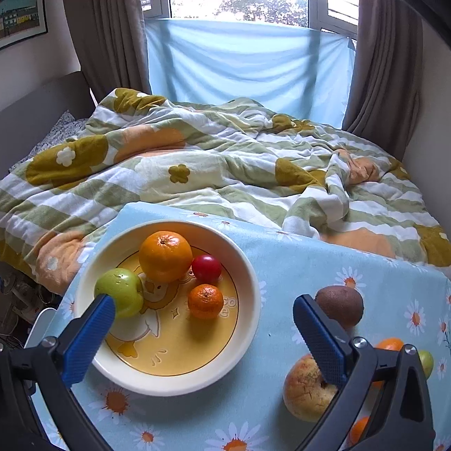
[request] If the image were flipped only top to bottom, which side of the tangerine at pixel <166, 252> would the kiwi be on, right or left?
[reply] right
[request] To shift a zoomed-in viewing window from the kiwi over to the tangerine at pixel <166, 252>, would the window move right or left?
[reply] left
